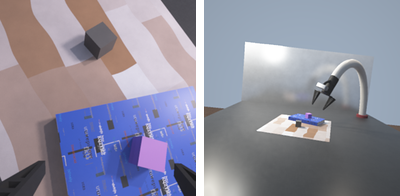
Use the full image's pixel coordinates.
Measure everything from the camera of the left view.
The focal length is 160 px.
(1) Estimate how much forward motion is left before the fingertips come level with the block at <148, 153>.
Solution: 0.057 metres forward.
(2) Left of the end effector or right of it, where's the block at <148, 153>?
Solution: The block at <148, 153>? right.
